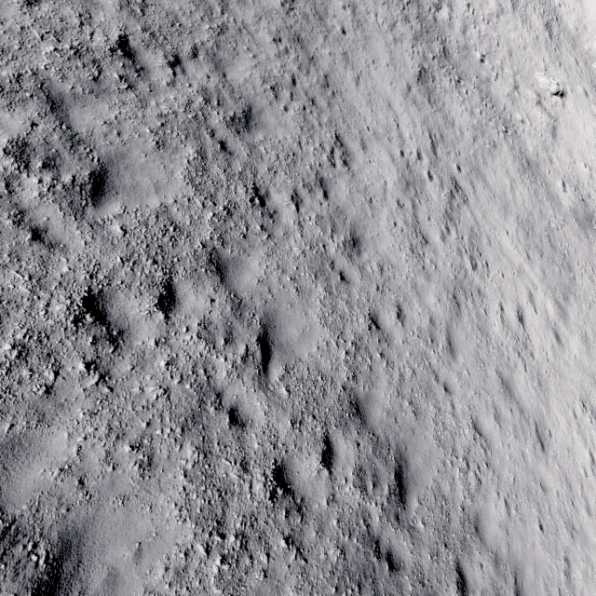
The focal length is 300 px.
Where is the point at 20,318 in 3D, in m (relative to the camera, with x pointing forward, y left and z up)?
(4.07, 3.79, -0.27)

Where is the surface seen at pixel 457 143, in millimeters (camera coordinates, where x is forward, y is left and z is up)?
(13188, -7068, 6820)

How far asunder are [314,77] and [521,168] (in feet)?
38.3

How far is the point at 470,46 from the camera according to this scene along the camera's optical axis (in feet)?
54.7

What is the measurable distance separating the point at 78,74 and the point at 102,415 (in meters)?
6.27

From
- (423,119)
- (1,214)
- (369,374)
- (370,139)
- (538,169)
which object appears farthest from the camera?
(538,169)

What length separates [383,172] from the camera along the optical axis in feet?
32.7

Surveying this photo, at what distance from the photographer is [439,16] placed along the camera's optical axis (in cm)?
1603

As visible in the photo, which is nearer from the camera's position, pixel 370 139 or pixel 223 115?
pixel 223 115

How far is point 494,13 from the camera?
1888cm

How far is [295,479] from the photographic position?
5227mm

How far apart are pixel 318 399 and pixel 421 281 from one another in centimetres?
513

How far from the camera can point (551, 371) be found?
10.4 meters

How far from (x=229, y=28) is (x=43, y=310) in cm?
893

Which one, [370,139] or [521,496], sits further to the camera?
[370,139]

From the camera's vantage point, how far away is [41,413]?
12.6ft

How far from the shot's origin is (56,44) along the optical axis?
565 cm

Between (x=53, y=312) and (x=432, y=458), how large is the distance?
7998 mm

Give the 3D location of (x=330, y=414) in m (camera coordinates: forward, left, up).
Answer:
(5.99, -0.65, -2.35)

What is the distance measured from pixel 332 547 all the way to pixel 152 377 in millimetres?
4221

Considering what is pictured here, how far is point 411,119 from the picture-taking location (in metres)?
12.0

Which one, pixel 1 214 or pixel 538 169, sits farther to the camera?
pixel 538 169

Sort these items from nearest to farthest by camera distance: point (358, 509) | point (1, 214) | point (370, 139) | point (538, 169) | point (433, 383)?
point (1, 214) < point (358, 509) < point (433, 383) < point (370, 139) < point (538, 169)
